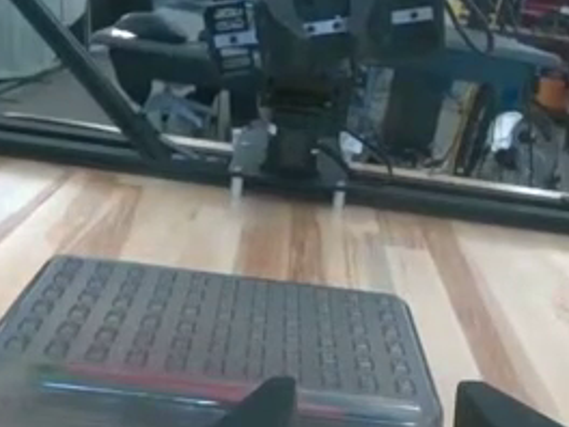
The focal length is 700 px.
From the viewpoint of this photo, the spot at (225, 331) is 13.2 in away.
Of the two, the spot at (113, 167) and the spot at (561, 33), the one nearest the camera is the spot at (113, 167).
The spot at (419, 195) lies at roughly 30.0 in from the camera.
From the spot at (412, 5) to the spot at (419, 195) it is 10.0 in.
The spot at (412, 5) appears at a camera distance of 21.8 in.
